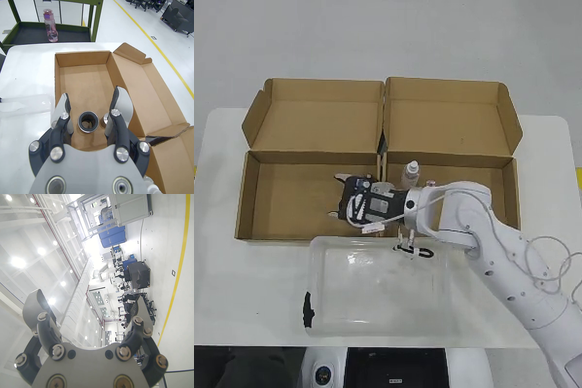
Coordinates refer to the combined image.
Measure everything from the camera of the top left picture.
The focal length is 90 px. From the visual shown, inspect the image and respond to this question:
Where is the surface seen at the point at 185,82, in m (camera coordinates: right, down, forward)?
(1.506, -0.251, 1.430)

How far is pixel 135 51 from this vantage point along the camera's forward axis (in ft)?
1.226

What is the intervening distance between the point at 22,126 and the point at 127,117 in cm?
30.8

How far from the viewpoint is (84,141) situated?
0.849 ft

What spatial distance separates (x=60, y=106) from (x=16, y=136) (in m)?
0.256

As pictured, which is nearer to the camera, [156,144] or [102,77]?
[156,144]

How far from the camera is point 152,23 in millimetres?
2339

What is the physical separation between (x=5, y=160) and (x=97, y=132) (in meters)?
0.262

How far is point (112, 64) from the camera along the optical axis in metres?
0.343

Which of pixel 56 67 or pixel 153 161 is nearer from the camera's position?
pixel 153 161

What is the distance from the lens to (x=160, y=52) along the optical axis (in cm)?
166.4

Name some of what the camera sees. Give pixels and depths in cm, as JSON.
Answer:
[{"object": "cardboard box", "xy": [83, 79], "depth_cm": 34.6}]

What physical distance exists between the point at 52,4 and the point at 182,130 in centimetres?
205.8

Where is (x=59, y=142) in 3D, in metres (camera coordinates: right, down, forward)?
(-0.028, 0.034, 0.065)

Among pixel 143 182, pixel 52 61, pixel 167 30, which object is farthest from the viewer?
pixel 167 30

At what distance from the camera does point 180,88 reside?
1.330 metres

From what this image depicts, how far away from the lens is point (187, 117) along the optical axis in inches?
44.11

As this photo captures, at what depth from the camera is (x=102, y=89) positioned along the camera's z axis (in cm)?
34.1
